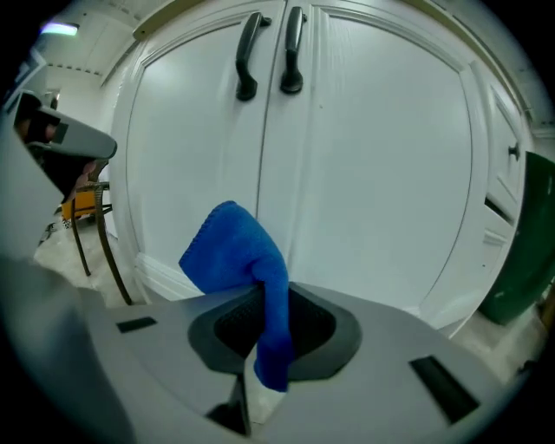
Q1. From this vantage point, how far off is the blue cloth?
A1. 102 mm.

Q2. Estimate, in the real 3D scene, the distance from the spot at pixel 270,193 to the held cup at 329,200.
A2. No held cup in this image.

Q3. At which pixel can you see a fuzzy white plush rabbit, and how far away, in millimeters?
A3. Not in the image.

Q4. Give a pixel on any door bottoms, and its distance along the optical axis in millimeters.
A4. 365,173, 87 mm

